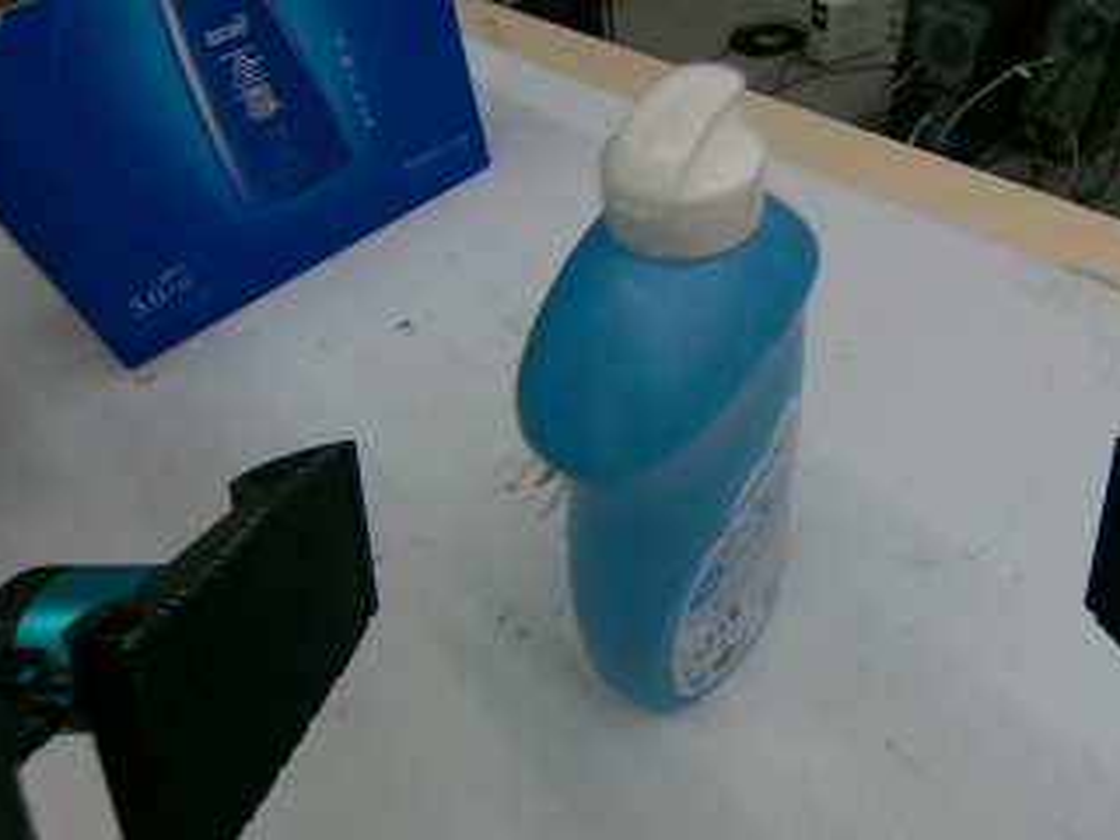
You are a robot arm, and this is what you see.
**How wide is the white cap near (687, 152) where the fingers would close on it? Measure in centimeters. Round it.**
About 3 cm.

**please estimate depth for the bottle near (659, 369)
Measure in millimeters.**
About 151 mm.

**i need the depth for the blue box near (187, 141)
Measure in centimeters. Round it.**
About 36 cm.

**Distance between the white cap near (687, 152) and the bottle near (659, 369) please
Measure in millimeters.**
About 41 mm.

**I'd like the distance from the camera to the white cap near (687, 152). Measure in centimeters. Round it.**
About 14 cm.

